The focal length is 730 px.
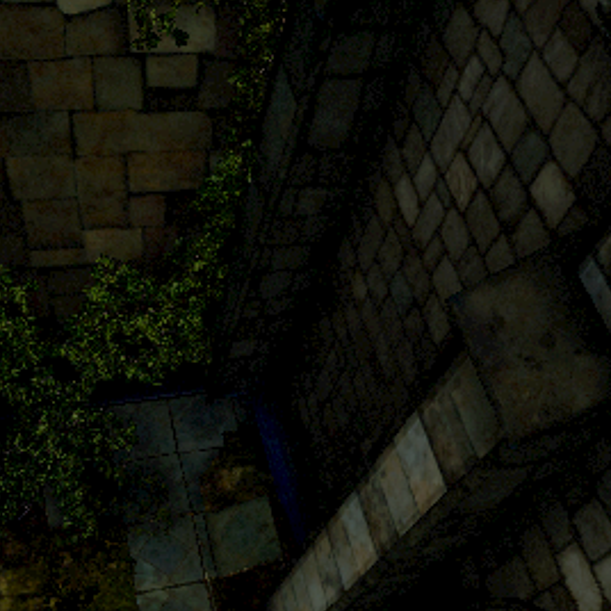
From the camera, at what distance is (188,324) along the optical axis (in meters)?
8.45

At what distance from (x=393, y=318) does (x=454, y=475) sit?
2329 mm

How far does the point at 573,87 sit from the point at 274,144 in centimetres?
299

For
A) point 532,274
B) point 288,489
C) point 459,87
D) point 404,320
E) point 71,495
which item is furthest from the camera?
point 288,489

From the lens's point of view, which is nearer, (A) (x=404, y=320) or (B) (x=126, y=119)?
(A) (x=404, y=320)

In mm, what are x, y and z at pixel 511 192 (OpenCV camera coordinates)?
(1304, -665, 4799)

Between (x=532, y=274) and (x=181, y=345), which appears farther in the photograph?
(x=181, y=345)

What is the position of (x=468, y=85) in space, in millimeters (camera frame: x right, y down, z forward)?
(1096, -1418, 5233)

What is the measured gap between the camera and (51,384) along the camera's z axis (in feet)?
27.6

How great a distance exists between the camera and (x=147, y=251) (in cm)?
789

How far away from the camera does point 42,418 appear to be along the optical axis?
848cm

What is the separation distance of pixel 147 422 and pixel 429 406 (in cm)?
528

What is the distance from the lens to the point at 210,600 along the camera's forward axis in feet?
24.9

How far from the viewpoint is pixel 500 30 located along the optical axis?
491 centimetres

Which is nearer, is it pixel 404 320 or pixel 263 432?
pixel 404 320

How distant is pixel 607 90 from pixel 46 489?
6.83m

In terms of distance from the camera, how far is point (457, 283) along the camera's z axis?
540cm

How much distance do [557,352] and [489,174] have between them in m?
1.87

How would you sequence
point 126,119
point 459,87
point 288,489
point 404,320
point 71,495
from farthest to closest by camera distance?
point 288,489 → point 71,495 → point 126,119 → point 404,320 → point 459,87

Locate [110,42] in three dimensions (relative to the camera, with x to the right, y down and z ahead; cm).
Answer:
(-156, -202, 627)

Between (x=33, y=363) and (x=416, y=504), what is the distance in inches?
222

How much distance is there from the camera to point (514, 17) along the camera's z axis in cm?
478

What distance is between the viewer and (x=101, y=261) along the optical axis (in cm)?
751
